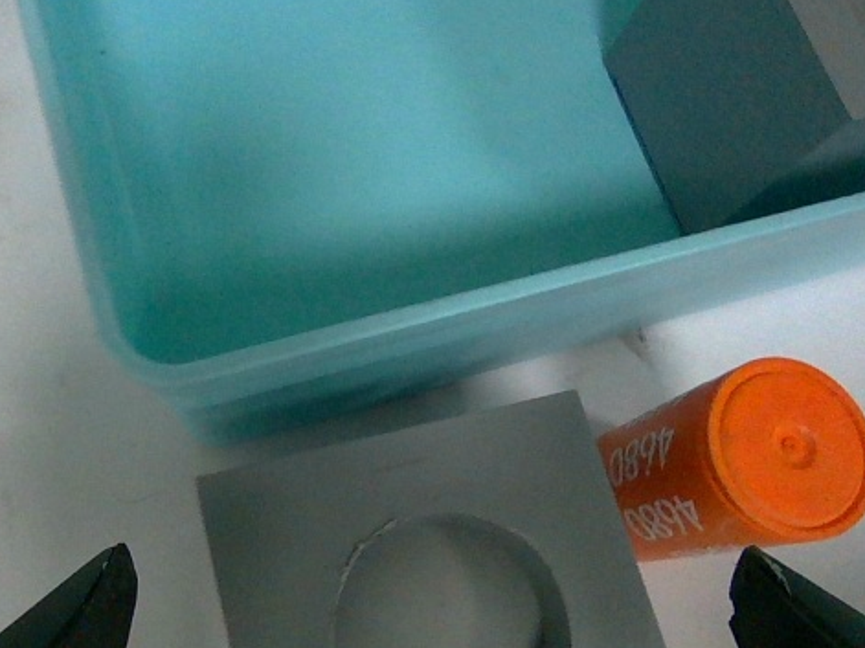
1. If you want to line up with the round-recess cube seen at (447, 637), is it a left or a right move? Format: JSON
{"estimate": "right"}
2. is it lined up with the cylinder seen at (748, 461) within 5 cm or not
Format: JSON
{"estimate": false}
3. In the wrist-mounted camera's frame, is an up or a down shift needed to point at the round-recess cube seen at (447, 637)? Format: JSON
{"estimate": "down"}
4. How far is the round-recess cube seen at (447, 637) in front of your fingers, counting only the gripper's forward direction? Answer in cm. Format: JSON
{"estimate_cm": 2.9}
